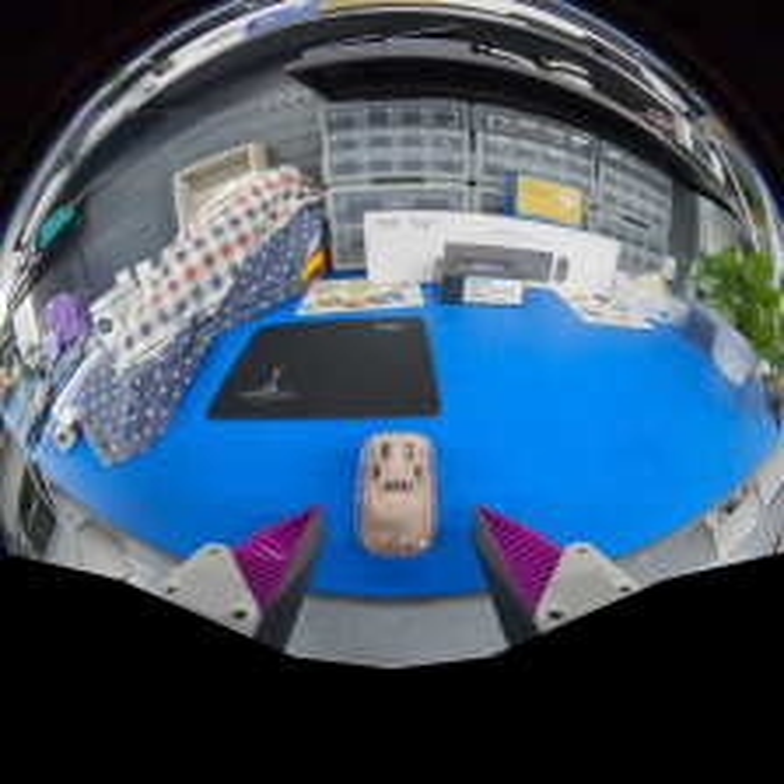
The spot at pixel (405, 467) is 2.0cm above the work surface.
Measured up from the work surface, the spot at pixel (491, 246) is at 8.4cm.
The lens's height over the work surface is 21.2cm.
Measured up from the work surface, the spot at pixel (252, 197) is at 21.4cm.
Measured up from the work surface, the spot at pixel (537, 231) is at 12.5cm.
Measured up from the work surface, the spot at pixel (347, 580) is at 0.0cm.
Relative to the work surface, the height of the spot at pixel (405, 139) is 29.7cm.
